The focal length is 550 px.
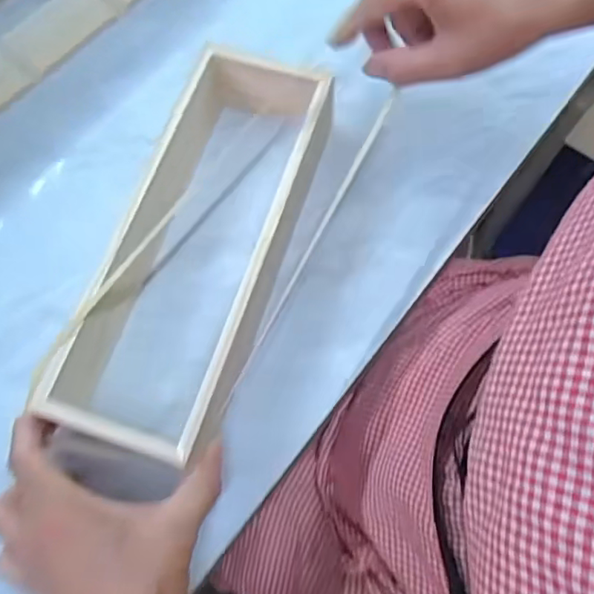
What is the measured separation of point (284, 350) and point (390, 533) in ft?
0.450

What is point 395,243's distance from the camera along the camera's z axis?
406mm

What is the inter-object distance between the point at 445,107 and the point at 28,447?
0.386m

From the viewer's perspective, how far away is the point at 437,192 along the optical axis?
0.424 m

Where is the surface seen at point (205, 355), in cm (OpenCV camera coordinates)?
(-6.4, 4.1, 38.7)

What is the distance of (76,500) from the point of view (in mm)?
295

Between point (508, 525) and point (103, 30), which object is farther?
point (103, 30)

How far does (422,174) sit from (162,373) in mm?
247

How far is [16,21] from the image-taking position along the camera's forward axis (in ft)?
1.610

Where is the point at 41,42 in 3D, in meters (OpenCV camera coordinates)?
(-0.224, -0.223, 0.483)

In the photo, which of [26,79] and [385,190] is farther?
[26,79]

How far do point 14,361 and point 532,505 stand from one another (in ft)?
1.127

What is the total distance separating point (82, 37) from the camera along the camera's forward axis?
48.9 centimetres

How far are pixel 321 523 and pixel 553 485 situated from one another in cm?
29.6

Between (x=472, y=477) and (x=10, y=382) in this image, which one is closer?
(x=472, y=477)

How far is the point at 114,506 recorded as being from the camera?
0.299 meters

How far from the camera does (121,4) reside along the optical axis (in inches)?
19.75

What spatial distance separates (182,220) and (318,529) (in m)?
0.258

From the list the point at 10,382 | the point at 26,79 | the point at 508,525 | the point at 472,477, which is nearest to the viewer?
the point at 508,525

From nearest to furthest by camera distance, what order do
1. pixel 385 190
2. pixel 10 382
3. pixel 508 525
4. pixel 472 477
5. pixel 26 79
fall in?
pixel 508 525, pixel 472 477, pixel 10 382, pixel 385 190, pixel 26 79

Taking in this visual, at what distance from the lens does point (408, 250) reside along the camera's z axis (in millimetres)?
403

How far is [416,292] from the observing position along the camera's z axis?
395 millimetres

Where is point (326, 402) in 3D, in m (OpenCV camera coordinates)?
(0.020, 0.071, 0.373)
